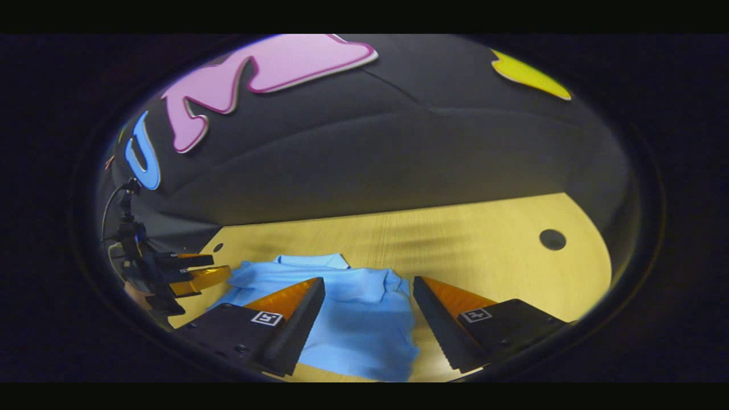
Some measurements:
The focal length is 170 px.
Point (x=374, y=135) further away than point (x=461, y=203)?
nope

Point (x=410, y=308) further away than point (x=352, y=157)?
nope

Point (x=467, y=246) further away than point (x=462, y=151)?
yep

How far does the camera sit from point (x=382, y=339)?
It's 16.1 cm away.

